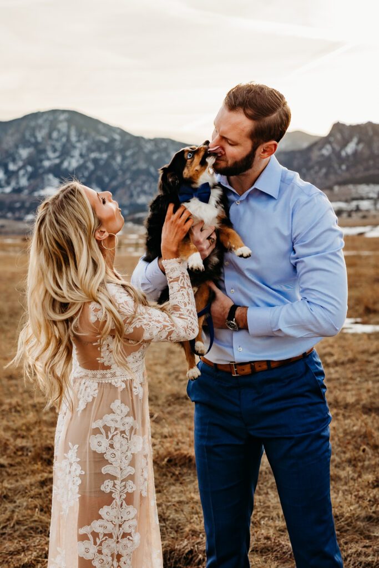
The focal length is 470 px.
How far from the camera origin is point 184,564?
362 cm

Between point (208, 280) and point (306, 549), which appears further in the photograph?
point (208, 280)

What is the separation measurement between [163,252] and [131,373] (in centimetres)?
69

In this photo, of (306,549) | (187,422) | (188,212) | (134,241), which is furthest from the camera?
(134,241)

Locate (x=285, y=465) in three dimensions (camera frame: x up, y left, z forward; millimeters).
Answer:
(-909, -480, 2342)

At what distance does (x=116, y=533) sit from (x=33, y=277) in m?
1.41

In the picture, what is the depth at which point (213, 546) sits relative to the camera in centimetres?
252

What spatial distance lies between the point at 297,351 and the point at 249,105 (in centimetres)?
128

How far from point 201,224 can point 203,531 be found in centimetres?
263

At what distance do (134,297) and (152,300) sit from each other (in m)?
0.71

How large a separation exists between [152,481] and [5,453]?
3.65 metres

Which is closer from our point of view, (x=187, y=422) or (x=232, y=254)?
(x=232, y=254)

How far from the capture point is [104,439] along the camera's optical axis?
2.43 m

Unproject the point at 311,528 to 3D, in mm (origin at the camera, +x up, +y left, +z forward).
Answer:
(-1189, -594, 2277)

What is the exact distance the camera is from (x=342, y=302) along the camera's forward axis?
88.0 inches

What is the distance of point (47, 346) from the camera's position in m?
2.58

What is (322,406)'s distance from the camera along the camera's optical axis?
2.41m

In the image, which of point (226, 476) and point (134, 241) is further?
point (134, 241)

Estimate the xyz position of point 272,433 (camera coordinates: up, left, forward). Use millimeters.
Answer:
(-757, -421, 2371)

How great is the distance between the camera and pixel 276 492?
453cm

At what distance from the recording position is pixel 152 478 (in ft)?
8.84

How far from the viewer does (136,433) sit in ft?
8.36

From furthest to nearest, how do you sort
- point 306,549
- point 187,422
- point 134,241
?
point 134,241
point 187,422
point 306,549
